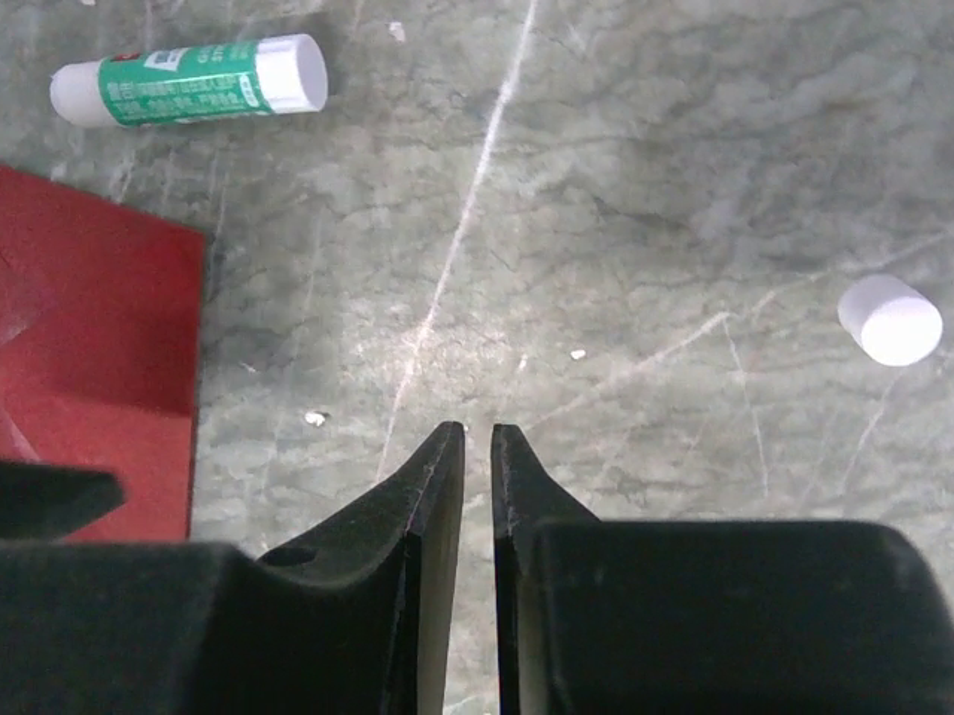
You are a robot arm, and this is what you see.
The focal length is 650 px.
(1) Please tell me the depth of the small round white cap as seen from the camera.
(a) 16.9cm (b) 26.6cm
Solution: (a) 16.9cm
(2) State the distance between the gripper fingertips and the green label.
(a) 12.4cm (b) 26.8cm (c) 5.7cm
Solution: (a) 12.4cm
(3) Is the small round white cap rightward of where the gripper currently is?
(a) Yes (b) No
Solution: (a) Yes
